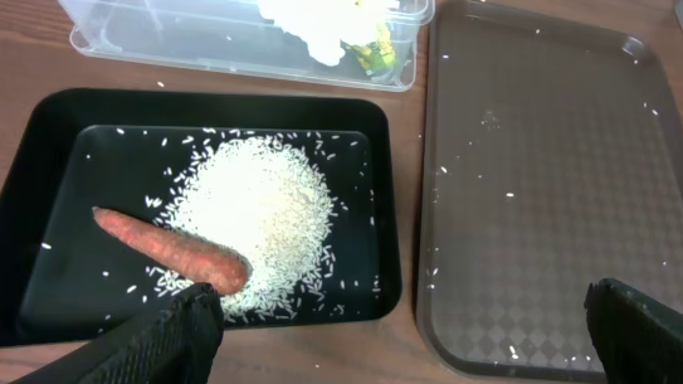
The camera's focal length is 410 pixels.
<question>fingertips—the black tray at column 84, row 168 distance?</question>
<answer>around 350mm</answer>
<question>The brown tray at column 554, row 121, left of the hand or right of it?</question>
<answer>right</answer>
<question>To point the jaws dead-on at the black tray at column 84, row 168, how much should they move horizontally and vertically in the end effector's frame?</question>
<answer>left by 259mm, then down by 81mm</answer>
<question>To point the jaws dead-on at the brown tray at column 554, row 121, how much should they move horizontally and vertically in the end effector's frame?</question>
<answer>right by 166mm, then down by 90mm</answer>
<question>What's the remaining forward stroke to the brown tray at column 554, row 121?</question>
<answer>around 349mm</answer>
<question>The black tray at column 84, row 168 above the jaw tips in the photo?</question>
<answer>yes</answer>
